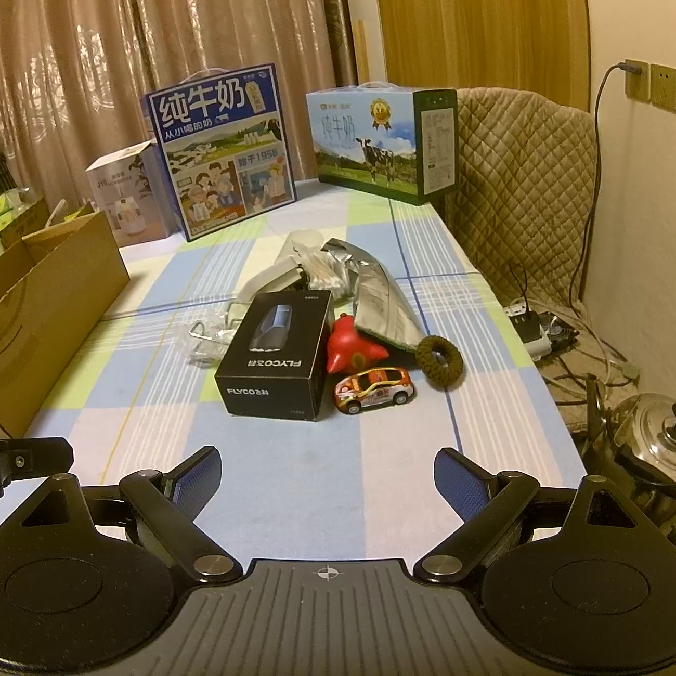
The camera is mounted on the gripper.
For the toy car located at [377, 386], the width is 3.0cm.
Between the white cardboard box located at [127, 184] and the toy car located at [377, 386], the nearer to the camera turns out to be the toy car.
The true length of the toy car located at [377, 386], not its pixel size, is 6.3cm.
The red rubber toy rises 4.2cm from the table.
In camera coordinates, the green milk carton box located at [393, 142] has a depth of 57.2cm.
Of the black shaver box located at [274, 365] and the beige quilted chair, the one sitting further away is the beige quilted chair.
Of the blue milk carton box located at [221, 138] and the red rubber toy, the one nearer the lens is the red rubber toy.
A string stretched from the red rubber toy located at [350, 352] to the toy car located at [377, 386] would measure 3.5cm.
